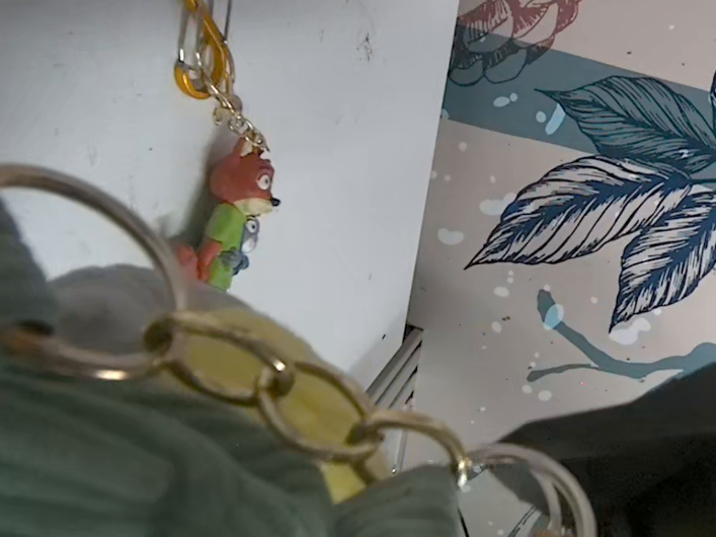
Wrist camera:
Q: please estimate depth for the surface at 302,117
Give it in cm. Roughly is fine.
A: Approximately 37 cm.
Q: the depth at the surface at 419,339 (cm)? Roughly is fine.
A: Approximately 76 cm.
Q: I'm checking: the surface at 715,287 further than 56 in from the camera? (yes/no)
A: No.
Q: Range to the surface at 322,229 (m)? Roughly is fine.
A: Approximately 0.44 m.
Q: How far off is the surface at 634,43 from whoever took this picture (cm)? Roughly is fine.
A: Approximately 59 cm.
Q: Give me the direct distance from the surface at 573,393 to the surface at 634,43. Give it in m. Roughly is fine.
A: Approximately 0.35 m.
